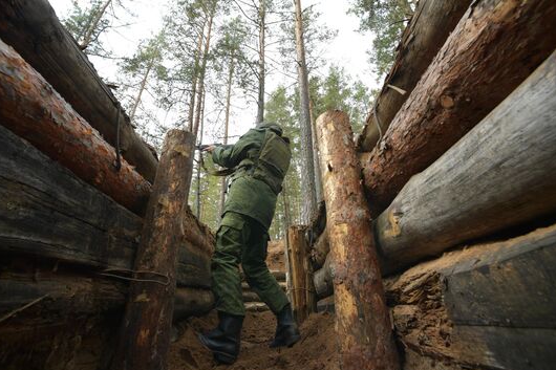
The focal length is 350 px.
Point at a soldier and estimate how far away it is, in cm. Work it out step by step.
Pixel: (249, 238)
Edge pixels: (232, 362), (257, 125)
Apparent size = sqrt((257 - 232)^2 + (362 - 125)^2) = 238 px
Actual size: about 179.5 cm
Depth = focal length * actual size / apparent size = 350 * 179.5 / 238 = 264.0 cm
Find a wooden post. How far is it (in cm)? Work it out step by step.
Pixel: (300, 274)
Edge pixels: (296, 225), (303, 321)
Apparent size = sqrt((303 - 296)^2 + (321 - 225)^2) = 96 px
Actual size: about 86.4 cm
Depth = focal length * actual size / apparent size = 350 * 86.4 / 96 = 315.0 cm
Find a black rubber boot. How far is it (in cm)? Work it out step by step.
Pixel: (225, 339)
Edge pixels: (217, 362), (231, 314)
Apparent size = sqrt((231 - 217)^2 + (362 - 314)^2) = 50 px
Actual size: about 32.0 cm
Depth = focal length * actual size / apparent size = 350 * 32.0 / 50 = 224.0 cm
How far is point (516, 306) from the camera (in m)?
1.090
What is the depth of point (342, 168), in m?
2.064
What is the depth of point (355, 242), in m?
1.812
